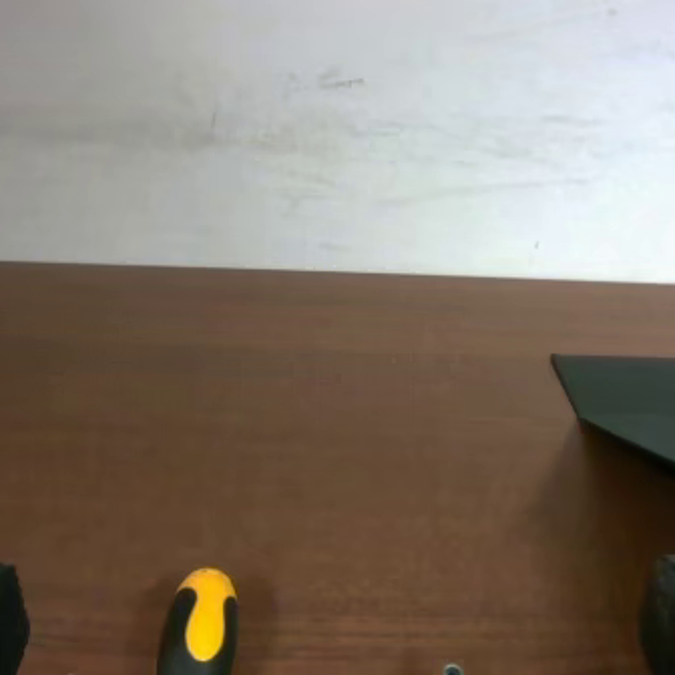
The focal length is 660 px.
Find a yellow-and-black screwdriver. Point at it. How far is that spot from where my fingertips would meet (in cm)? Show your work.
Where the fingertips would meet: pixel (331, 594), depth ≈ 9.5 cm
Yellow-and-black screwdriver: pixel (199, 633), depth ≈ 24.8 cm
Forward = object depth − fingertip depth = 24.8 − 9.5 = 15.3 cm
Right of the fingertips ≈ -5.2 cm
Down from the fingertips ≈ 7.0 cm
Straight-line distance = √(forward² + right² + down²) = √(15.3² + (-5.2)² + 7.0²) = 17.6 cm
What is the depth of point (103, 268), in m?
0.625
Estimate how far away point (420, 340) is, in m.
0.514
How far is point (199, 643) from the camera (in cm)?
24.5
